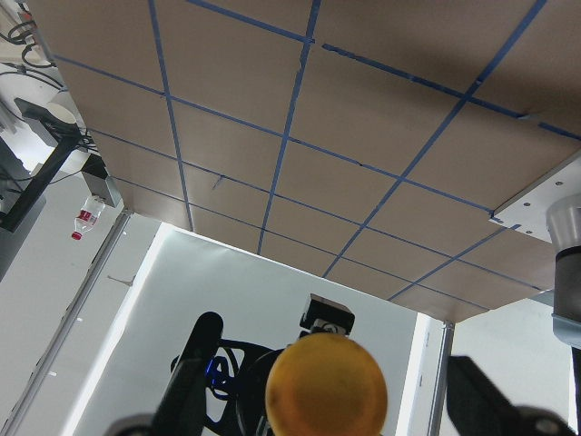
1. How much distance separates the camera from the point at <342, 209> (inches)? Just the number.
39.3
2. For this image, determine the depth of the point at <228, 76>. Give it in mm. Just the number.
714
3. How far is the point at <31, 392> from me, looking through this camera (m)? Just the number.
1.206
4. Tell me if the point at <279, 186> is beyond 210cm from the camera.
Nope
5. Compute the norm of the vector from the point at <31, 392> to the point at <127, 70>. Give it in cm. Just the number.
99.1
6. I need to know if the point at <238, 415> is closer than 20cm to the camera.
Nope
